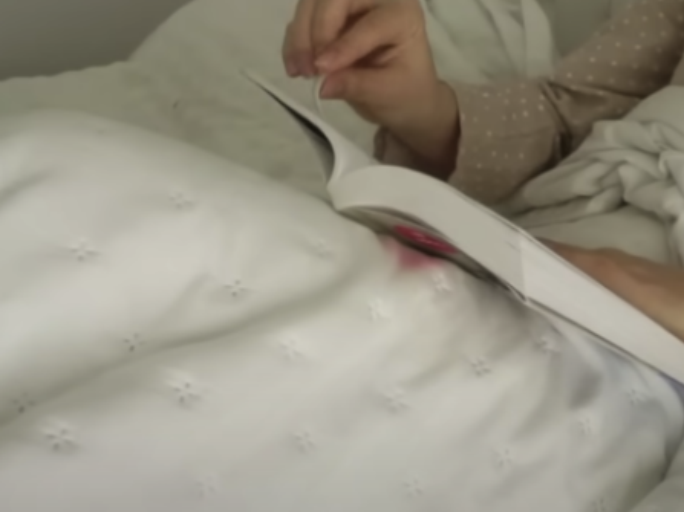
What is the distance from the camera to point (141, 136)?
756 mm

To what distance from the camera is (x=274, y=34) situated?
150 centimetres

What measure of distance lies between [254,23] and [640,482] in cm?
100

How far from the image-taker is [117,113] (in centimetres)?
145

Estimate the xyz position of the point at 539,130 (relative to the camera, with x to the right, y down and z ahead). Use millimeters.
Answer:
(192, -122, 1065)

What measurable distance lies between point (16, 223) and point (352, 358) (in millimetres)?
211

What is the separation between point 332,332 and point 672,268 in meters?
0.25

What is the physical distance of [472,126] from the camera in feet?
3.41

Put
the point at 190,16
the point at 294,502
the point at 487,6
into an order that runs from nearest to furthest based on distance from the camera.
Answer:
the point at 294,502 < the point at 487,6 < the point at 190,16

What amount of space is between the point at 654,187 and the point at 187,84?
82cm

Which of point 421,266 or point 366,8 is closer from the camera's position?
point 421,266

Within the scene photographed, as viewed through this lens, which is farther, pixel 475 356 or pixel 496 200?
pixel 496 200

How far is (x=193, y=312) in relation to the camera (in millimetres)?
686

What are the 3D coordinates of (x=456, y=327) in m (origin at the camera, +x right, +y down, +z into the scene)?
(0.07, 0.05, 0.72)

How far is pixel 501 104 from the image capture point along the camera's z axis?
106 cm

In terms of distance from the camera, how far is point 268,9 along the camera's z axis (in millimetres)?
1548

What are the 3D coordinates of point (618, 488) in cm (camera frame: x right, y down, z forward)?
(17, 15, 69)

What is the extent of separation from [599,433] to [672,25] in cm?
52

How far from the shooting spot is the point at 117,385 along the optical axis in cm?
62

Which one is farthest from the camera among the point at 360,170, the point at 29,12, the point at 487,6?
the point at 29,12

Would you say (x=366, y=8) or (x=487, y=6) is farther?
(x=487, y=6)

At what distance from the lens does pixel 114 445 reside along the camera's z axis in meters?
0.60

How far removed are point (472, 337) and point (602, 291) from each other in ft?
0.31
